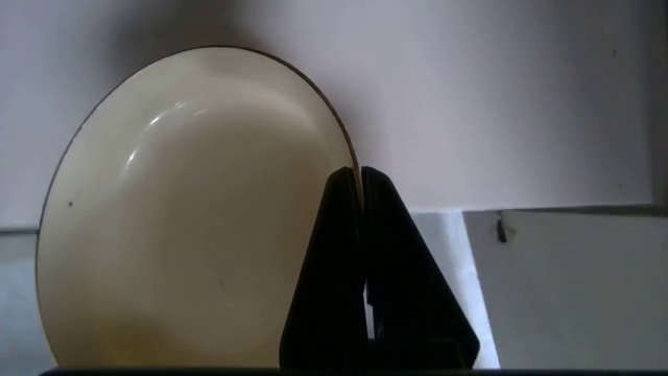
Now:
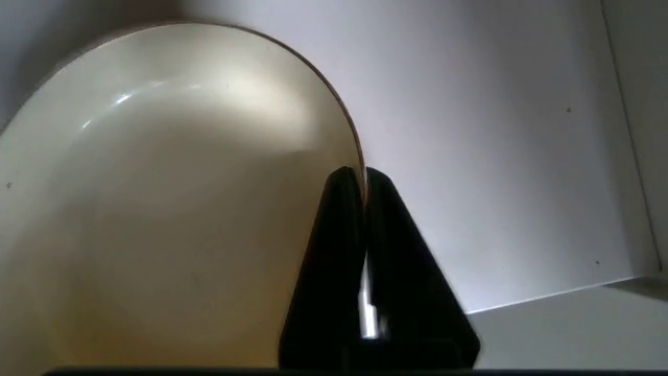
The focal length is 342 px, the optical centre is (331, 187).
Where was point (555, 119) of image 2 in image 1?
[602, 63]
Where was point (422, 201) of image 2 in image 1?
[473, 118]
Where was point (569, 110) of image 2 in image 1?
[616, 56]
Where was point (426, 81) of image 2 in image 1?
[490, 20]
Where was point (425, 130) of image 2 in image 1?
[484, 60]
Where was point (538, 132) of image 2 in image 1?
[583, 72]
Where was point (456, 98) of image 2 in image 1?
[514, 37]
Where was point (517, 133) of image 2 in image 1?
[564, 71]
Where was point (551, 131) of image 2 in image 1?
[596, 73]
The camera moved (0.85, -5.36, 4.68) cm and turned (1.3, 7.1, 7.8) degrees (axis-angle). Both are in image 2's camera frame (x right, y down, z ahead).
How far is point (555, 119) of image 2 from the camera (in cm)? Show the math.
In image 1: (602, 63)
Lens distortion: small
Without the rotation = (602, 63) rotated by (-1.3, -7.1, -7.8) degrees = (521, 51)
Shift in y = 51 - 119 = -68 px
Pixels from centre = 51 - 187 = -136 px
Depth = (focal length × move down - pixels from centre × move ahead) / shift = (342 × (-5.36) - (-136) × 4.68) / (-68) = (-1833.12 - (-636.48)) / (-68) = -1196.64 / (-68) = 17.6 cm
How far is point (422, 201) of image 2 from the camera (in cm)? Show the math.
In image 1: (473, 118)
Lens distortion: small
Without the rotation = (473, 118) rotated by (-1.3, -7.1, -7.8) degrees = (416, 114)
Shift in y = 114 - 201 = -87 px
Pixels from centre = 114 - 187 = -73 px
Depth = (focal length × move down - pixels from centre × move ahead) / shift = (342 × (-5.36) - (-73) × 4.68) / (-87) = (-1833.12 - (-341.64)) / (-87) = -1491.48 / (-87) = 17.1 cm
